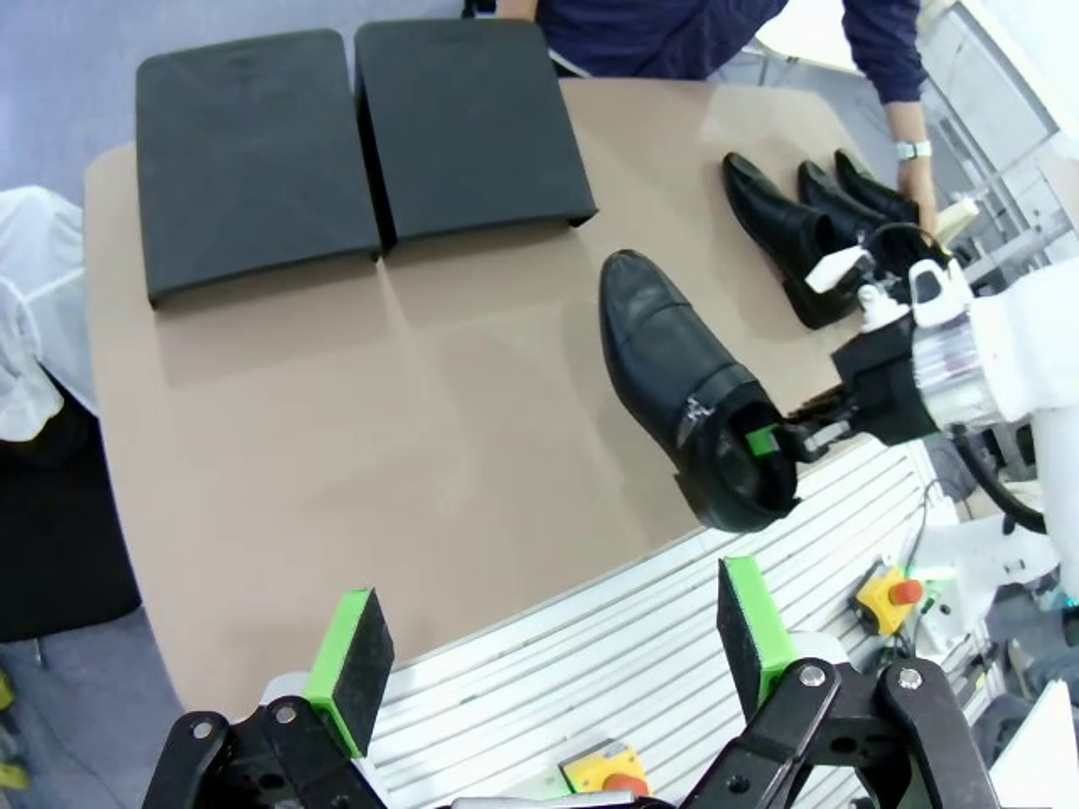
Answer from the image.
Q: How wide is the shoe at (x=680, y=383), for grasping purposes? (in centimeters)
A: Just about 9.6 cm.
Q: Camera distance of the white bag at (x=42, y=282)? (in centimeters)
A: The white bag at (x=42, y=282) sits about 63.0 cm away.
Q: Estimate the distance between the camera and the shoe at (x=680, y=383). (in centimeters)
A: 49.3 cm.
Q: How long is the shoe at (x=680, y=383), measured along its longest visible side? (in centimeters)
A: It measures roughly 26.6 cm.
